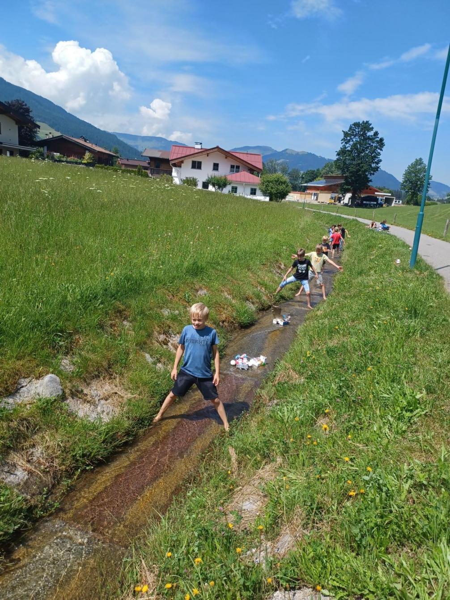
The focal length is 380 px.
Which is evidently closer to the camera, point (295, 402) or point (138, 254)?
point (295, 402)

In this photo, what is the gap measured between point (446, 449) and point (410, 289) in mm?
6187

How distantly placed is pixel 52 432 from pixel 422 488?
3.93 m

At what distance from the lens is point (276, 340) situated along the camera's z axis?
8.70 meters

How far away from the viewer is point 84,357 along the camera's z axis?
544 centimetres

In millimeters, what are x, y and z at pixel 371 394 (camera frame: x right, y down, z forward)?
(1895, 1227, 4871)

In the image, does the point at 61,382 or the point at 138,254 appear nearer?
the point at 61,382

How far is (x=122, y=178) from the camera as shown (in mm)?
29562

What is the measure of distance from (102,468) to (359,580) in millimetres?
3129

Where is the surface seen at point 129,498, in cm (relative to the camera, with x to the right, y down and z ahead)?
(-105, 218, 413)

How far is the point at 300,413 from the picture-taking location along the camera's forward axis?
4961 mm

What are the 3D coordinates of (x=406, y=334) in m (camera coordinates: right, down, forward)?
(3.20, 0.60, 6.62)

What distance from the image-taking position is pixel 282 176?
166 ft

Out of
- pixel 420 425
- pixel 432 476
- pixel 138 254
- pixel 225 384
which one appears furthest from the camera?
pixel 138 254

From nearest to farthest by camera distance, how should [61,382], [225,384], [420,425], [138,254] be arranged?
[420,425], [61,382], [225,384], [138,254]

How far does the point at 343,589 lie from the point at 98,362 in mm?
4135

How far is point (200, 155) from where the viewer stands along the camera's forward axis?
56.9m

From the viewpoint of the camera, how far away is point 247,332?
9.16 metres

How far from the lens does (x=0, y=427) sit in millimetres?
4090

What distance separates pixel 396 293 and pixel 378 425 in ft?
18.2

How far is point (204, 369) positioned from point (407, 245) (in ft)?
55.8

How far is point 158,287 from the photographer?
8070mm

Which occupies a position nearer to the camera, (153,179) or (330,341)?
(330,341)
